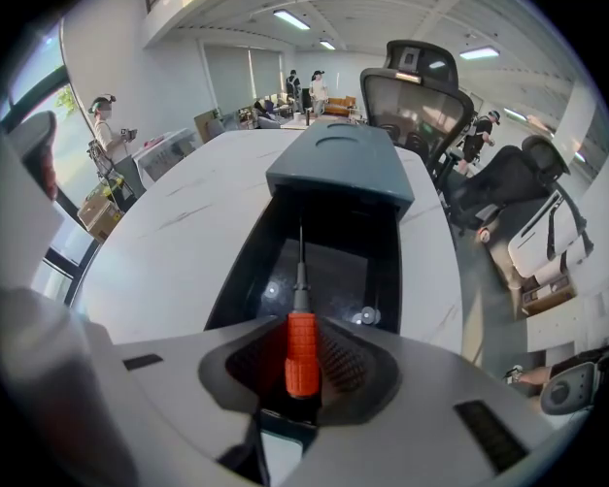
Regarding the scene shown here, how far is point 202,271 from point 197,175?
0.275 m

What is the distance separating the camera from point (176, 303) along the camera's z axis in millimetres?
142

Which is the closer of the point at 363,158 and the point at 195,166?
the point at 363,158

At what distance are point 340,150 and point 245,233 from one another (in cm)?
16.7

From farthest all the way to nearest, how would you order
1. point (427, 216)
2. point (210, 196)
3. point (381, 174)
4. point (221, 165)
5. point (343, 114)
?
1. point (343, 114)
2. point (221, 165)
3. point (210, 196)
4. point (427, 216)
5. point (381, 174)

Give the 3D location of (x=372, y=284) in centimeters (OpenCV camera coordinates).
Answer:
(7.4, 4.5, 14.9)

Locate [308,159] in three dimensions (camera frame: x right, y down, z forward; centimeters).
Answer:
(0.4, -9.7, 15.7)

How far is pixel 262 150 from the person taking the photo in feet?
1.096

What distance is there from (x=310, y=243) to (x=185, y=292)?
0.560 ft

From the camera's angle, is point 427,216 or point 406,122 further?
point 406,122

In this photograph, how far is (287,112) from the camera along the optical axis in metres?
4.187

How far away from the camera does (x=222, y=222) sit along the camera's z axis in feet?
0.675

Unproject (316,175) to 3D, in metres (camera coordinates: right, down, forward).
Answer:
(0.012, -0.069, 0.139)

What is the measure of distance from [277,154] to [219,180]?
146mm

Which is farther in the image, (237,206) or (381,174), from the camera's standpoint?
(237,206)

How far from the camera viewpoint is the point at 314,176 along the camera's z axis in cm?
13.9

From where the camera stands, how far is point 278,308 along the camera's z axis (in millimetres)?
145

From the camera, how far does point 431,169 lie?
0.566 meters

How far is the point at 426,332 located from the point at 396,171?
0.600ft

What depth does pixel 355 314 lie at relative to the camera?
0.443ft

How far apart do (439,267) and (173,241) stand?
0.394 m

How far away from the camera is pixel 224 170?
0.961 feet

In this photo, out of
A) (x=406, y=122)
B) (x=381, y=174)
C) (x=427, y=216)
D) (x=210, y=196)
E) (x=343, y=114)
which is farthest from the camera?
(x=343, y=114)
